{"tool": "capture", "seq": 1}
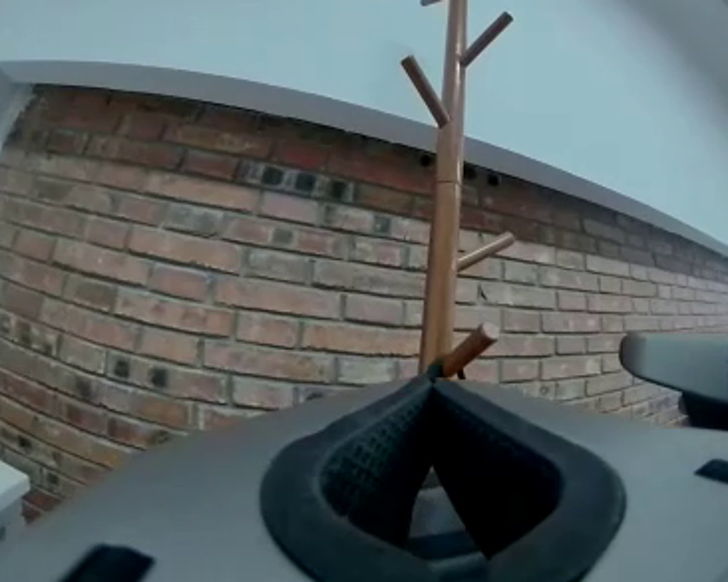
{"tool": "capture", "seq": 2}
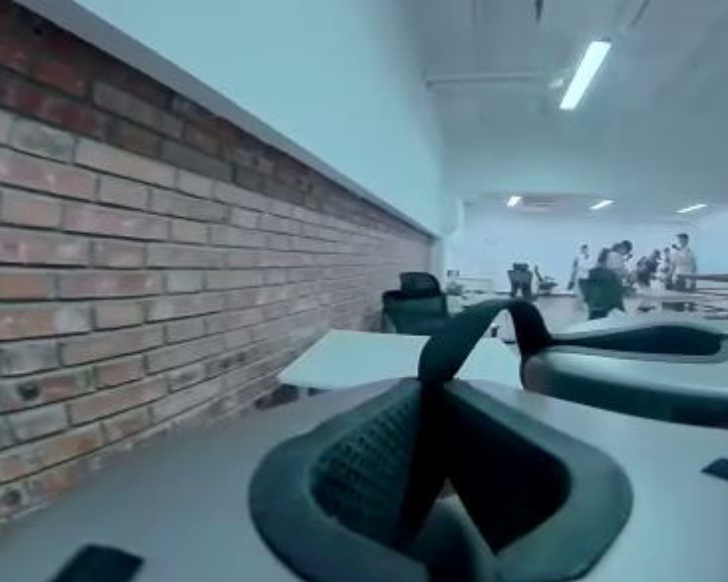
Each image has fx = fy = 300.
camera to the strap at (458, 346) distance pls 10.6 cm.
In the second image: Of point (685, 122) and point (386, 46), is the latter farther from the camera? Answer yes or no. No.
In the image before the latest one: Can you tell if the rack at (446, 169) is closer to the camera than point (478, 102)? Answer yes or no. Yes.
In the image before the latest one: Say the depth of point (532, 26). 56.7 cm.
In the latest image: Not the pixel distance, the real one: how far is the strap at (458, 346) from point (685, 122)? 494.7 cm.
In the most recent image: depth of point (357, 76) 106.0 cm.
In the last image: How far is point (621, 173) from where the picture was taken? 270.4 cm.
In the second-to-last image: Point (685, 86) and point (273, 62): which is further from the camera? Point (685, 86).
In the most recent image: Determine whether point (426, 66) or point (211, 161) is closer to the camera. Point (211, 161).
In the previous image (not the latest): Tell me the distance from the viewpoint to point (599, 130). 58.5 cm.
